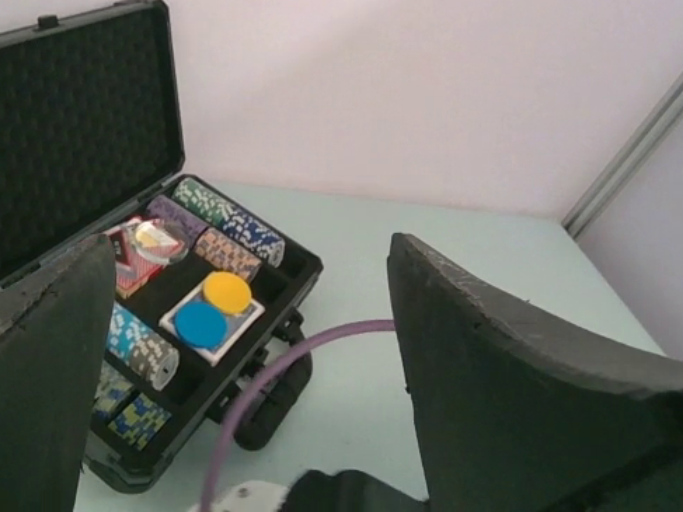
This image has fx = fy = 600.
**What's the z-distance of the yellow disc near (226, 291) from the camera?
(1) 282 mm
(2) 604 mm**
(2)

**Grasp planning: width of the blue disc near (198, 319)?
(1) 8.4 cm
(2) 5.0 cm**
(2)

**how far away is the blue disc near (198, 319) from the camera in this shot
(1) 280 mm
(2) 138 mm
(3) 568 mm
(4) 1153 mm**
(3)

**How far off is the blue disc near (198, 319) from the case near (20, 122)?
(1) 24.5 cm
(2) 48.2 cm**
(1)

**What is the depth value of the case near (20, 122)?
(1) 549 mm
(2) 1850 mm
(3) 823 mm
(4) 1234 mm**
(1)

